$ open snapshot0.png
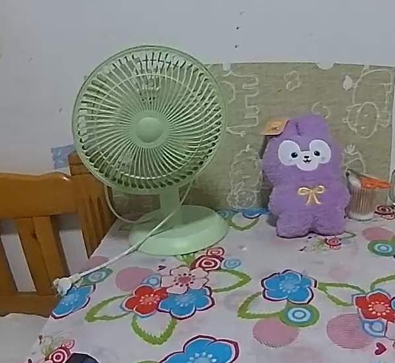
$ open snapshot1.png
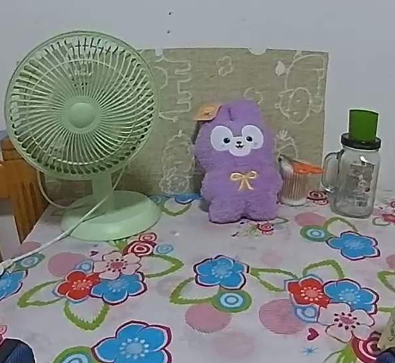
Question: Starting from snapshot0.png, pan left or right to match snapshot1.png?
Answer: Right.

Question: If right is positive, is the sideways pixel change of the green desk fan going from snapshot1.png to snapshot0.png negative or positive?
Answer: Positive.

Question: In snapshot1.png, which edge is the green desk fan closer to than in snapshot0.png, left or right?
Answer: Left.

